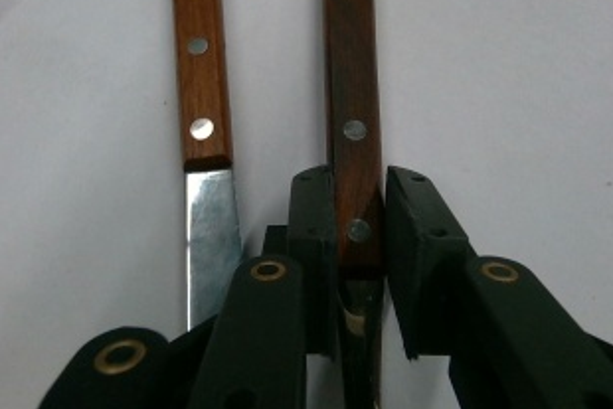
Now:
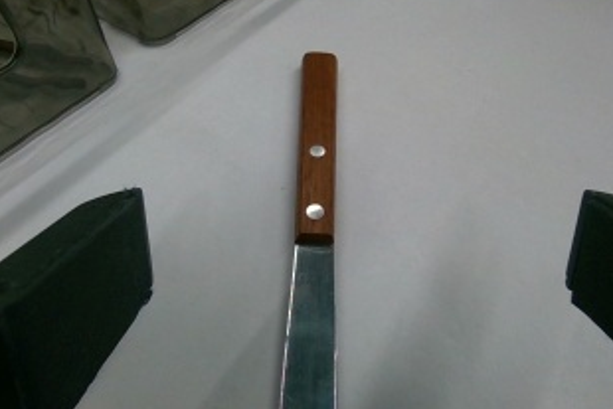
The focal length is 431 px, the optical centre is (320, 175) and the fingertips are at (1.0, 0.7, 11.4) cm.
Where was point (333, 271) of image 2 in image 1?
[235, 199]
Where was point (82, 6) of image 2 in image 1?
out of view
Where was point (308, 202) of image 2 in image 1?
[192, 117]
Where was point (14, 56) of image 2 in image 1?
out of view
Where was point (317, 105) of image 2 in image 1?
out of view
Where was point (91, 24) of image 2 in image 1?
out of view
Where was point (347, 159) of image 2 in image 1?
[241, 49]
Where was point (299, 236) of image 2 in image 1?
[186, 163]
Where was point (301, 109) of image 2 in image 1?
out of view
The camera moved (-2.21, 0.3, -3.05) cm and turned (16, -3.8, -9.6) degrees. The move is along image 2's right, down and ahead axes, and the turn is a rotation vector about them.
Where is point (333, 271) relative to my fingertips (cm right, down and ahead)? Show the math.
Match in image 1: (235, 199)
Lens distortion: small
Corrected for the turn = (235, 199) rotated by (-16, 3.8, 9.6) degrees = (247, 310)
Shift in x = 247 - 333 = -86 px
Pixels from centre = 247 - 320 = -73 px
Depth = (focal length * move right - pixels from centre * move ahead) / shift = (431 * (-2.21) - (-73) * (-3.05)) / (-86) = (-952.51 - 222.65) / (-86) = -1175.16 / (-86) = 13.7 cm
Right of the camera = (x - centre x) * depth / focal length = (333 - 320) * 13.7 / 431 = 0.4 cm
Down from the camera = (y - centre y) * depth / focal length = (271 - 175) * 13.7 / 431 = 3.1 cm
Offset = (right, down, depth) - fingertips = (0.4, 3.1, 13.7) - (1.0, 0.7, 11.4) = (-0.6, 2.4, 2.3) cm
Between the fingers? no
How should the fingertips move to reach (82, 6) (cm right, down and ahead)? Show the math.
Match in image 1: out of view, so can't triangulate
Depth by eye ≈ 16.6 cm
Right of the camera ≈ -9.3 cm
Down from the camera ≈ -6.6 cm
Offset = (right, down, depth) - fingertips = (-9.3, -6.6, 16.6) - (1.0, 0.7, 11.4) = (-10.3, -7.3, 5.2) cm
Between the fingers? no
